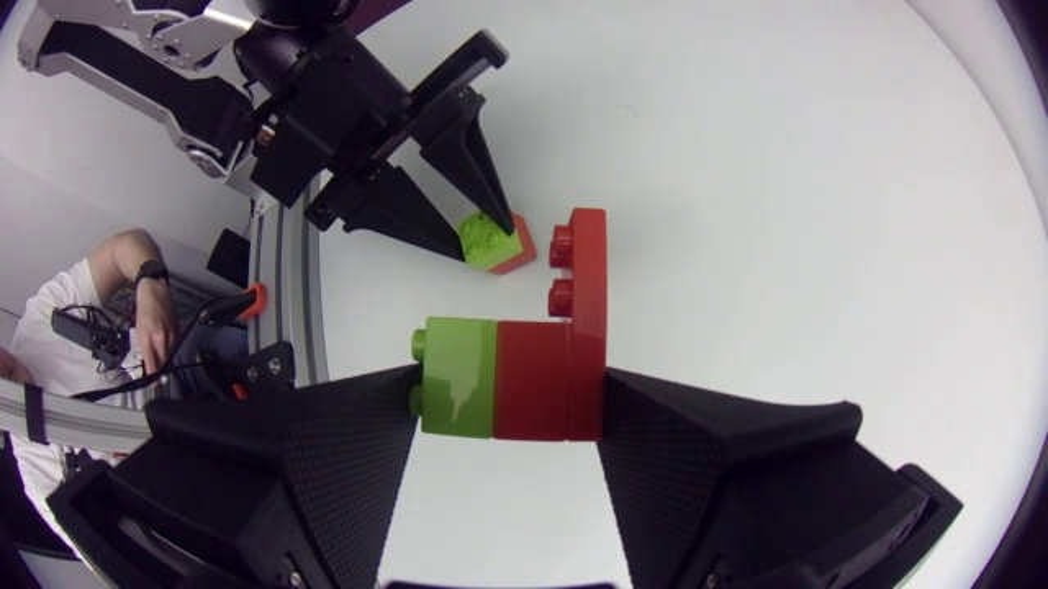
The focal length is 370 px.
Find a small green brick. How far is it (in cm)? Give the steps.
Location: (488, 246)
Edges: (474, 215), (500, 263)
Apparent size = √((500 − 474)² + (263 − 215)²) = 55 px
Physical size ≈ 3.4 cm
Distance = focal length × physical size ÷ apparent size = 370 × 3.4 ÷ 55 = 22.9 cm
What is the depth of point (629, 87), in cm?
27.0
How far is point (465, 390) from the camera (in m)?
0.107
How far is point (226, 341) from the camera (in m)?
0.312
